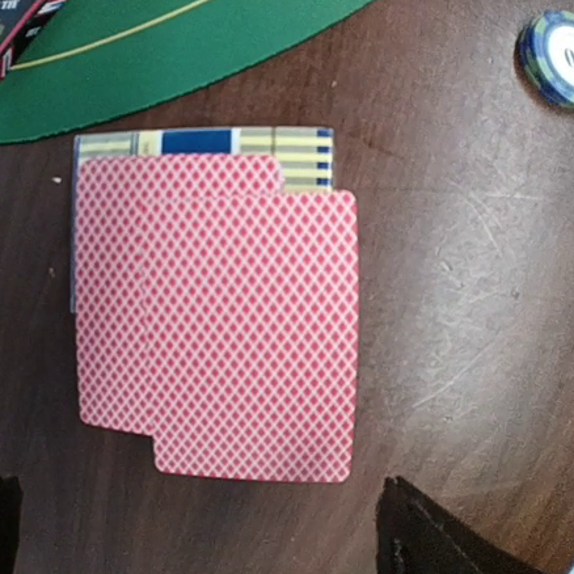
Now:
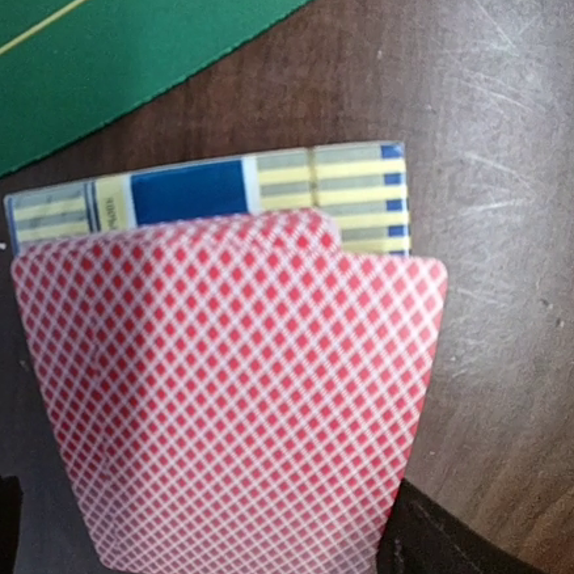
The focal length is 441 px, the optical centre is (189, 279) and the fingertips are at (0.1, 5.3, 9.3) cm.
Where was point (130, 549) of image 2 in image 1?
[111, 408]
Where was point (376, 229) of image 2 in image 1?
[309, 179]
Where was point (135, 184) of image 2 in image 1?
[164, 136]
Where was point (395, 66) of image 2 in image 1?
[342, 92]
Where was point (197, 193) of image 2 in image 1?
[200, 146]
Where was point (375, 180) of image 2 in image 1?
[311, 149]
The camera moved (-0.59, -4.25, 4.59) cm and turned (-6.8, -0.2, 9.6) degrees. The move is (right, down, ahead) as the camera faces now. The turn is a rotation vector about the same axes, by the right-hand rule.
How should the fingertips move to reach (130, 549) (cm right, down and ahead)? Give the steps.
Match in image 1: (111, 408)
Lens distortion: too large to triangulate
Estimated depth: about 9.8 cm
Right of the camera: about -1.5 cm
Down from the camera: about 6.9 cm
Offset = (right, down, depth) - fingertips = (-1.5, 6.9, 9.8) - (0.1, 5.3, 9.3) = (-1.6, 1.6, 0.5) cm
Between the fingers? maybe
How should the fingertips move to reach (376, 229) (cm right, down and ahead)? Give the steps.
Match in image 1: (309, 179)
Lens distortion: noticeable, but triangulation still works here
Corrected for the turn = (309, 179) rotated by (6.8, 0.2, -9.6) degrees = (292, 102)
Parallax in y = 102 - 229 = -127 px
Pixels from centre = 102 - 279 = -177 px
Depth = (focal length * move down - pixels from centre * move ahead) / parallax = (441 * (-4.25) - (-177) * 4.59) / (-127) = (-1874.25 - (-812.43)) / (-127) = -1061.82 / (-127) = 8.4 cm
Right of the camera: about 3.8 cm
Down from the camera: about -1.0 cm
Offset = (right, down, depth) - fingertips = (3.8, -1.0, 8.4) - (0.1, 5.3, 9.3) = (3.7, -6.3, -0.9) cm
Between the fingers? no
